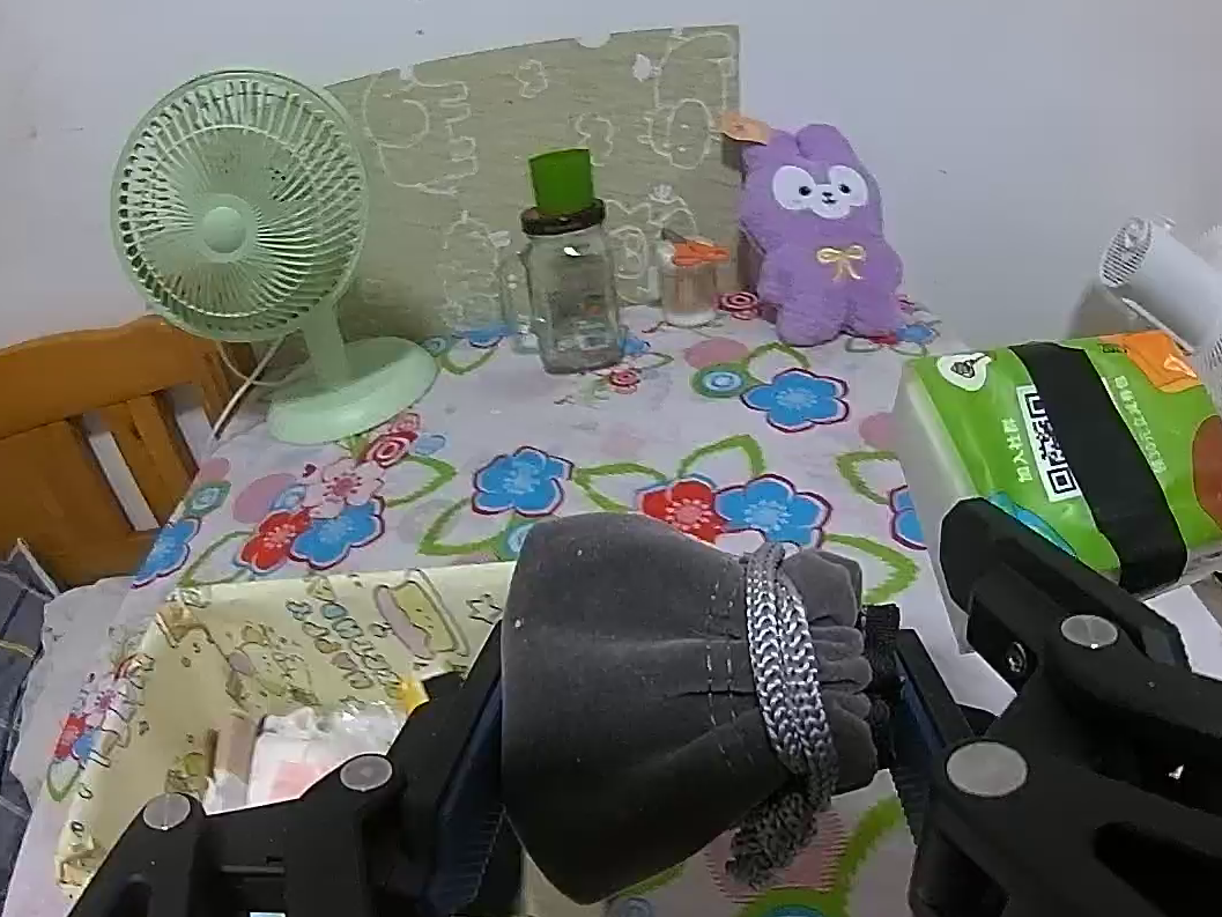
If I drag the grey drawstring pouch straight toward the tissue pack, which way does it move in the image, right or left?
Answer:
right
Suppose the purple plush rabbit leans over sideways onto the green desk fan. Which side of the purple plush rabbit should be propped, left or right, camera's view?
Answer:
left
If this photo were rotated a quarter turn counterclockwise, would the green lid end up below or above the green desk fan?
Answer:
above
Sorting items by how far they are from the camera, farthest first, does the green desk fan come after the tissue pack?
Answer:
no
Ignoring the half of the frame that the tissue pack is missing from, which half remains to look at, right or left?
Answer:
right
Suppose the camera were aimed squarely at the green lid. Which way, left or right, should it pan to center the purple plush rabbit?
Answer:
right
